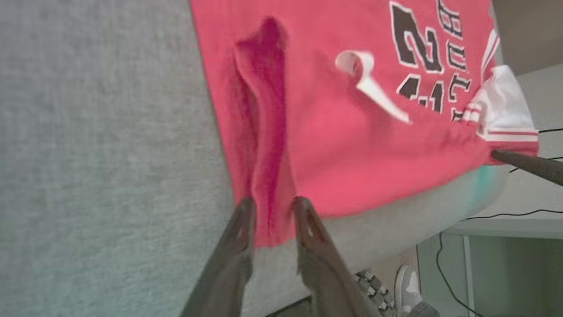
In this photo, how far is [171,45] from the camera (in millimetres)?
105

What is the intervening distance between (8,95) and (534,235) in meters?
0.914

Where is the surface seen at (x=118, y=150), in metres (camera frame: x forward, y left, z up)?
(0.091, 0.057, 0.003)

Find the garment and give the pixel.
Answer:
[339, 139]

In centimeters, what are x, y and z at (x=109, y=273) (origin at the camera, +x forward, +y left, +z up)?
(8.7, 6.0, -4.0)

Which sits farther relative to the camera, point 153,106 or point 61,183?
point 153,106

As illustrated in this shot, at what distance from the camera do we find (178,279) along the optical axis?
103mm

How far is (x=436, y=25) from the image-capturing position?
256 millimetres

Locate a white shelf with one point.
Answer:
(520, 258)

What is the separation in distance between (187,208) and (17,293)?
58 mm

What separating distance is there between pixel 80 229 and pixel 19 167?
0.083 feet

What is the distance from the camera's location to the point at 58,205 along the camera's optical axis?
0.079 meters

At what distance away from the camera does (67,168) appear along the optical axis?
81 millimetres

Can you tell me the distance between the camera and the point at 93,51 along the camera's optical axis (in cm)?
8.8

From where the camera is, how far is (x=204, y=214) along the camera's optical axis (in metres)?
0.111

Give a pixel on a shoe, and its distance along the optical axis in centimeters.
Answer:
(404, 286), 70.3 centimeters

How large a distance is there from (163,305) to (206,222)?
0.036 metres

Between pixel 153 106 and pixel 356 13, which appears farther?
pixel 356 13

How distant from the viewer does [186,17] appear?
110 mm
